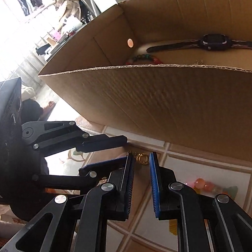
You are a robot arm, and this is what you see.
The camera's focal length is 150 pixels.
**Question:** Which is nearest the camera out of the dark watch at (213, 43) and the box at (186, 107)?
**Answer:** the box

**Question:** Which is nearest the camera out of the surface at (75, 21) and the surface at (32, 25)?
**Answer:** the surface at (75, 21)

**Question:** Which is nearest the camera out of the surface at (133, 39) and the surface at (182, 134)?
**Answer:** the surface at (182, 134)

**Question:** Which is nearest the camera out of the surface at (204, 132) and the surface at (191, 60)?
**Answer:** the surface at (204, 132)

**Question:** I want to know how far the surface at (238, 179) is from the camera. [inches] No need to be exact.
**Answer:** approximately 4 inches

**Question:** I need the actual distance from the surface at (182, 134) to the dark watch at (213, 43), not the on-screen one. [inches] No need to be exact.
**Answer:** approximately 7 inches

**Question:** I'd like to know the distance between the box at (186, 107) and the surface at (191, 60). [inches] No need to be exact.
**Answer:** approximately 7 inches

